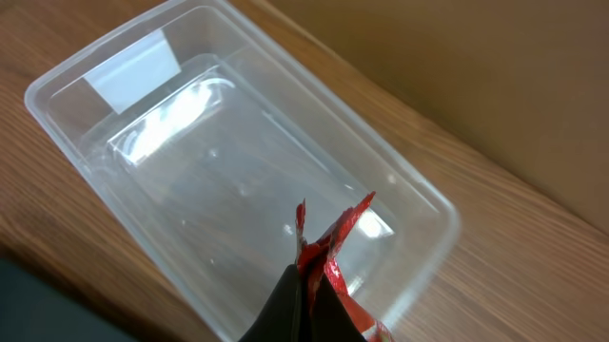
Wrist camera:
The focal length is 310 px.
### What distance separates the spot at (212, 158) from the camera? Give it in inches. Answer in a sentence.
It's about 13.5 in away.

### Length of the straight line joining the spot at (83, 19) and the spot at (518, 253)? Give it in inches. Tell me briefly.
Looks like 23.6 in.

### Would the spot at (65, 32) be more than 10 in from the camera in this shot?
yes

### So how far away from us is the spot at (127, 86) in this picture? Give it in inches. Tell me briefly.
Somewhere near 12.2 in.

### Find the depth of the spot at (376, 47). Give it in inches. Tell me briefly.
Roughly 14.2 in from the viewpoint.

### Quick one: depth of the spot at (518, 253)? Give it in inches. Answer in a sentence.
It's 13.7 in away.

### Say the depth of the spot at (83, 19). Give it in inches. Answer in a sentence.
That's 15.3 in.

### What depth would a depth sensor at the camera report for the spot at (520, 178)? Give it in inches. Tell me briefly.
Around 14.8 in.

